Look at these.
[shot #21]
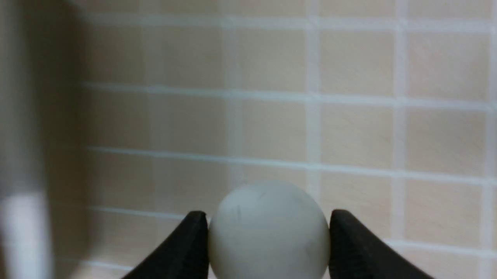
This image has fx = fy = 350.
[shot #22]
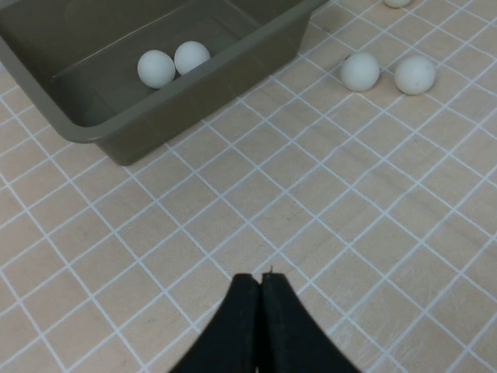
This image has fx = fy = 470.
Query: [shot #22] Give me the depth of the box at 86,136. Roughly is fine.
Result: 37 cm
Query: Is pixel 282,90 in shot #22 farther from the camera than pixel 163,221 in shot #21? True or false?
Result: true
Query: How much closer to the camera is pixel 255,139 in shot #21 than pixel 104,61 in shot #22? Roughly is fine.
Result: 34 cm
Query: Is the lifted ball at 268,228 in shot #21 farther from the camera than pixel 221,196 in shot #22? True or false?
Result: false
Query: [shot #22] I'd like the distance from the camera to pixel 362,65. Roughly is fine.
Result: 48 cm
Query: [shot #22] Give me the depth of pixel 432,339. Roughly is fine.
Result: 36 cm
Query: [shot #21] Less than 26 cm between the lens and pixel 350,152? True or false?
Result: true
